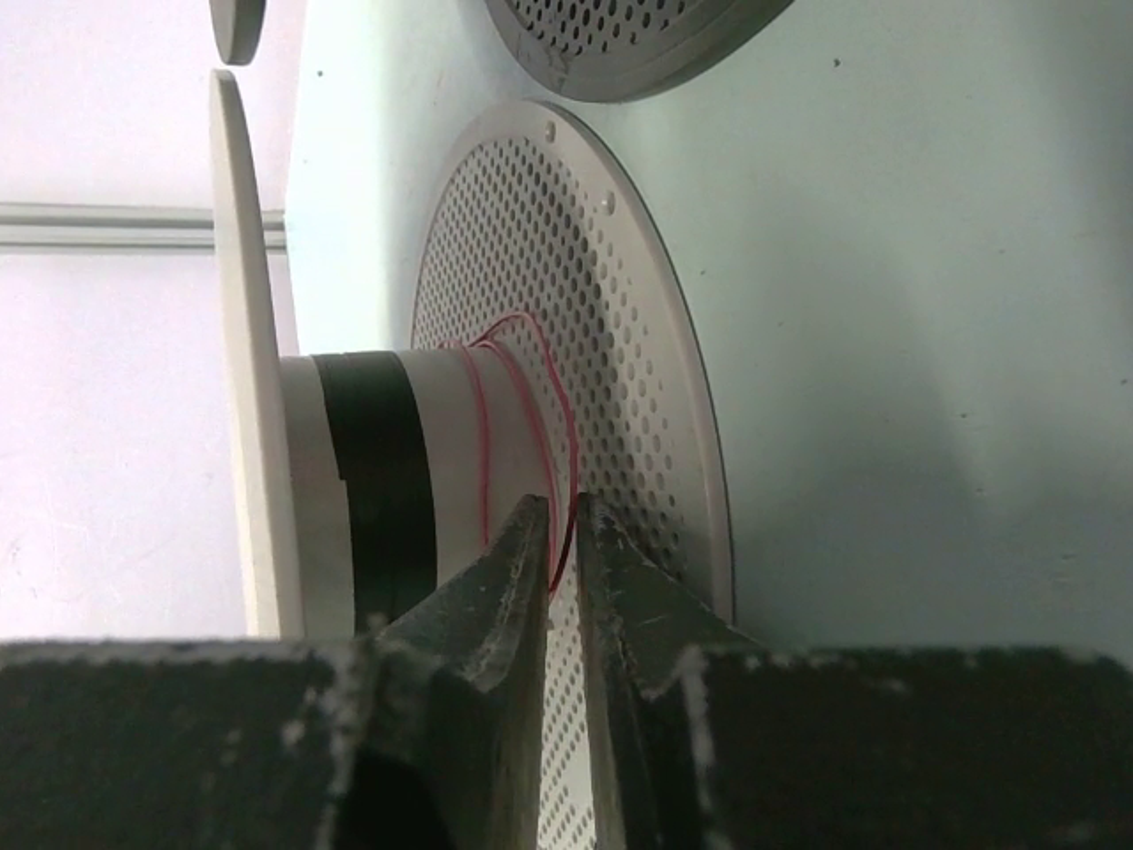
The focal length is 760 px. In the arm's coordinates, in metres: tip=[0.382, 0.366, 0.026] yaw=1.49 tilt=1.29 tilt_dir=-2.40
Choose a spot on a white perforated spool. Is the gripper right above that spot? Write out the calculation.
White perforated spool: at (540, 247)
Going straight down, the gripper lands at: (602, 511)
Offset right in the image ≈ -0.026 m
Offset up in the image ≈ 0.053 m
Image right, in the arm's axes = (cos(yaw), sin(yaw)) = (cos(1.49), sin(1.49)) = (0.081, 0.997)
Image up, in the arm's axes = (-sin(yaw), cos(yaw)) = (-0.997, 0.081)
Move = offset right × image right + offset up × image up = -0.026 × (0.081, 0.997) + 0.053 × (-0.997, 0.081) = (-0.055, -0.022) m
Target = tip + move = (0.382, 0.366) + (-0.055, -0.022) = (0.327, 0.344) m
Distance to move = √((-0.055)² + (-0.022)²) = 0.059 m
Lined up (within 0.02 m)? 0.059 ≥ 0.02, so no
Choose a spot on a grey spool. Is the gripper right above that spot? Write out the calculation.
Grey spool: at (604, 52)
Going straight down, the gripper lands at: (602, 511)
Offset right in the image ≈ 0.003 m
Offset up in the image ≈ 0.085 m
Image right, in the arm's axes = (cos(yaw), sin(yaw)) = (cos(1.49), sin(1.49)) = (0.081, 0.997)
Image up, in the arm's axes = (-sin(yaw), cos(yaw)) = (-0.997, 0.081)
Move = offset right × image right + offset up × image up = 0.003 × (0.081, 0.997) + 0.085 × (-0.997, 0.081) = (-0.085, 0.010) m
Target = tip + move = (0.382, 0.366) + (-0.085, 0.010) = (0.297, 0.376) m
Distance to move = √((-0.085)² + 0.010²) = 0.086 m
Lined up (within 0.02 m)? 0.086 ≥ 0.02, so no
